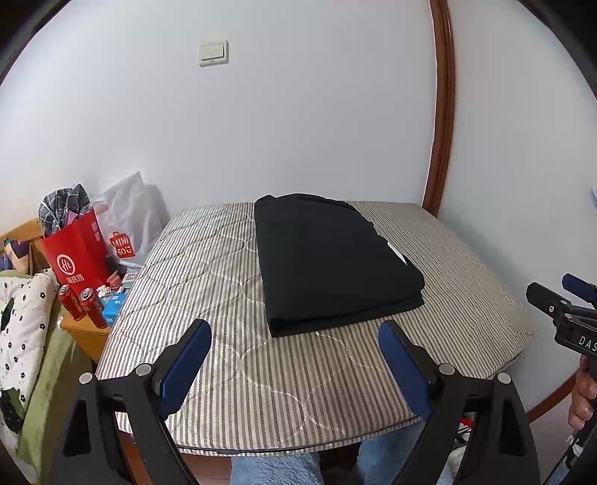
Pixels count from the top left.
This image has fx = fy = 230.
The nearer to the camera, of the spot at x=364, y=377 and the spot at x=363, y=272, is the spot at x=364, y=377.
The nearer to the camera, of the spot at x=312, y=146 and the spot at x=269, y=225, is the spot at x=269, y=225.
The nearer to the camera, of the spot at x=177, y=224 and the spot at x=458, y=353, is the spot at x=458, y=353.
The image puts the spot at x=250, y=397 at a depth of 23.3 centimeters.
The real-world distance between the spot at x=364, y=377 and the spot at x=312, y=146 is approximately 63.3 centimeters.
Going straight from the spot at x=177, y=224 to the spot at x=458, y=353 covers 72.0 centimeters.
